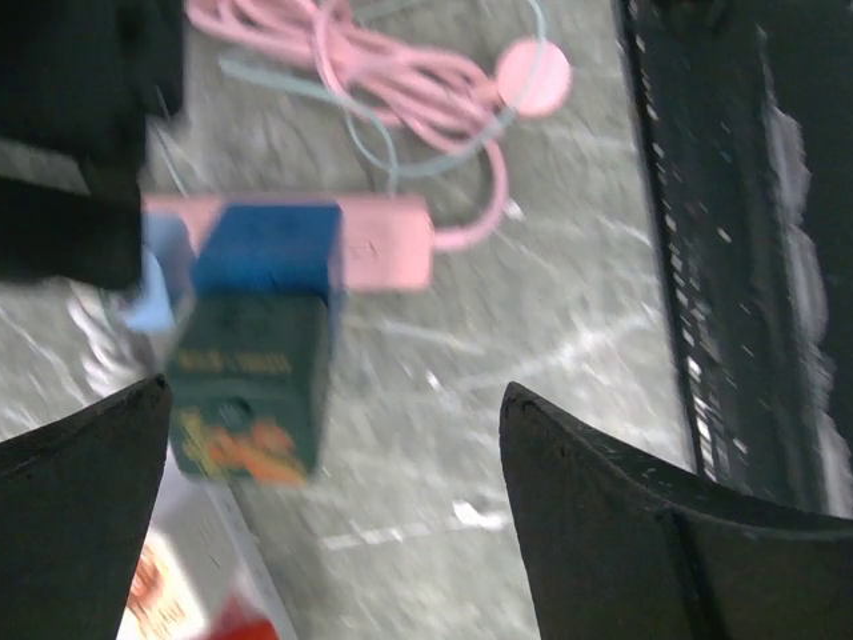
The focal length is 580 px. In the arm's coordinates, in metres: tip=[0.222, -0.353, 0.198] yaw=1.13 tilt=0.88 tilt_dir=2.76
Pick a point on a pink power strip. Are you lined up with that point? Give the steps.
Pink power strip: pixel (389, 230)
Where the gripper would land if lowered vertically: (371, 351)
Error right in the picture ≈ 0.011 m
Error up in the picture ≈ 0.064 m
Picture right, in the arm's axes = (cos(yaw), sin(yaw)) = (cos(1.13), sin(1.13)) = (0.427, 0.904)
Picture up, in the arm's axes = (-sin(yaw), cos(yaw)) = (-0.904, 0.427)
Move = error right × picture right + error up × picture up = 0.011 × (0.427, 0.904) + 0.064 × (-0.904, 0.427) = (-0.053, 0.037) m
Goal = tip + move = (0.222, -0.353) + (-0.053, 0.037) = (0.169, -0.316) m
Distance to move = √((-0.053)² + 0.037²) = 0.065 m
Lined up (within 0.02 m)? 0.065 ≥ 0.02, so no
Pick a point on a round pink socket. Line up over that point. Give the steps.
Round pink socket: pixel (545, 87)
Where the gripper would land if lowered vertically: (371, 351)
Error right in the picture ≈ 0.088 m
Error up in the picture ≈ 0.137 m
Picture right, in the arm's axes = (cos(yaw), sin(yaw)) = (cos(1.13), sin(1.13)) = (0.427, 0.904)
Picture up, in the arm's axes = (-sin(yaw), cos(yaw)) = (-0.904, 0.427)
Move = error right × picture right + error up × picture up = 0.088 × (0.427, 0.904) + 0.137 × (-0.904, 0.427) = (-0.086, 0.138) m
Goal = tip + move = (0.222, -0.353) + (-0.086, 0.138) = (0.136, -0.215) m
Distance to move = √((-0.086)² + 0.138²) = 0.163 m
Lined up to begin with (within 0.02 m)? 0.163 ≥ 0.02, so no
